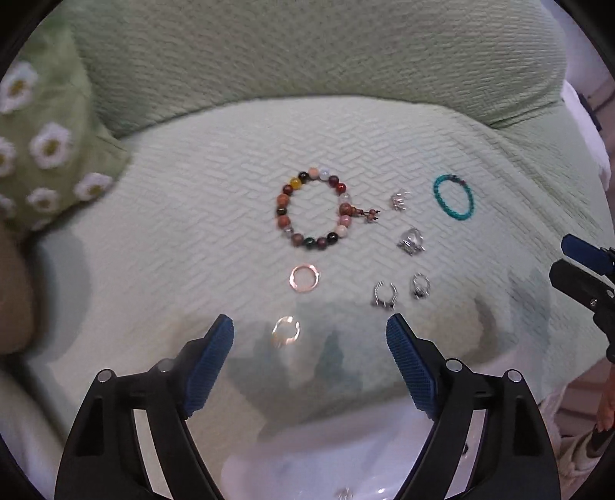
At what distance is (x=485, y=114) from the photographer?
254 mm

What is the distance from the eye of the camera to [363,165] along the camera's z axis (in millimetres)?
219

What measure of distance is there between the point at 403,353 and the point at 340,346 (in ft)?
0.313

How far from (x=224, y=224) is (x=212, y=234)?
0.044 feet

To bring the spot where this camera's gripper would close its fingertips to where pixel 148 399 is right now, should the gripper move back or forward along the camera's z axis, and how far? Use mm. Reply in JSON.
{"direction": "back", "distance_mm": 77}

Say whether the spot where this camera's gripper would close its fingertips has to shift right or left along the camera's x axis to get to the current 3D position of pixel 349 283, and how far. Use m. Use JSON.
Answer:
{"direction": "right", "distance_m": 0.036}

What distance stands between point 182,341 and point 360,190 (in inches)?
8.10

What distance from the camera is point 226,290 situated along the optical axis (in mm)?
183

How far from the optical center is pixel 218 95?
206mm

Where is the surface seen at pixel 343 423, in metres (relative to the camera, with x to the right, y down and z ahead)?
(0.033, 0.143, 0.171)

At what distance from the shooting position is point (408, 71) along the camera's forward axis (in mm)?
205

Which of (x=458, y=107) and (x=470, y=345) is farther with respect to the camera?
(x=458, y=107)

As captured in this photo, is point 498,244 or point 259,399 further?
point 498,244

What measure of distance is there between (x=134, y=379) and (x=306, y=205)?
17.9 centimetres

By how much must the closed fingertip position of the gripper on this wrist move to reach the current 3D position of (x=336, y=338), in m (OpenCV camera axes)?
(0.025, 0.029, 0.054)

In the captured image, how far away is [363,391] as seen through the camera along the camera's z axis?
0.178 m

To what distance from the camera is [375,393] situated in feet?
0.585

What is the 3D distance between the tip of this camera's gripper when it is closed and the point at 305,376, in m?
0.075

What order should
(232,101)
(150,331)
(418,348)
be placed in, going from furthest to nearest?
(232,101) → (150,331) → (418,348)

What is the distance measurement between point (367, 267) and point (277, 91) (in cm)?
21.5

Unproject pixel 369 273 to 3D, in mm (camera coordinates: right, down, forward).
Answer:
(55, 12, 198)

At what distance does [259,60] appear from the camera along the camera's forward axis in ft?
0.590

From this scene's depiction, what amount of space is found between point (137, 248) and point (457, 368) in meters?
0.244

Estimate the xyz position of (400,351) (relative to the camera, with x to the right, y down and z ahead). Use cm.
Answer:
(4.3, 4.2, 9.8)

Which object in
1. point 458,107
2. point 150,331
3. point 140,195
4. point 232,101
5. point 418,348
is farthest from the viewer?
point 458,107

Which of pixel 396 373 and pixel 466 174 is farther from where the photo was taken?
pixel 466 174

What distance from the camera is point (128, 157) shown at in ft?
0.652
